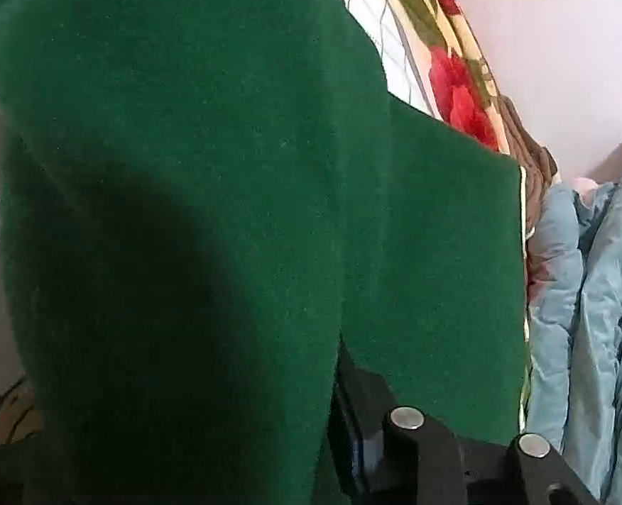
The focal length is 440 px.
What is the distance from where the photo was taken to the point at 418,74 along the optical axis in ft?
1.39

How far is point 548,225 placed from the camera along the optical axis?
0.74m

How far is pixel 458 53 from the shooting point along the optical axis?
642 mm

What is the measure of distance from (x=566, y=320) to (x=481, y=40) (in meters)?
0.68

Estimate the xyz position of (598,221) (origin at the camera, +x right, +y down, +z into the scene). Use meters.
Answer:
(0.605, -0.052, 0.764)

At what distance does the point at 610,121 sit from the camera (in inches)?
34.45

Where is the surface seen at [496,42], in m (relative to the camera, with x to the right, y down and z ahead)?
(0.473, -0.497, 0.912)

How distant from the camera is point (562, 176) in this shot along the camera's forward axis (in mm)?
997

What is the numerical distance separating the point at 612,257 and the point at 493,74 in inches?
20.55

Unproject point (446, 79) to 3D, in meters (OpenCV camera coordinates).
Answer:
(0.182, -0.219, 0.515)

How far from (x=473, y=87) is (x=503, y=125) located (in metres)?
0.22

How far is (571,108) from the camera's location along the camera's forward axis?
0.91 m

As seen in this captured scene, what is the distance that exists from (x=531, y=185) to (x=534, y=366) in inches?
14.09

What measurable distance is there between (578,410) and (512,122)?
589mm

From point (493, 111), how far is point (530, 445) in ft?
2.74

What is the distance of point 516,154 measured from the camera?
2.664 feet

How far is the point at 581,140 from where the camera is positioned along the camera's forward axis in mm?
933

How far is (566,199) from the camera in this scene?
77.5 cm
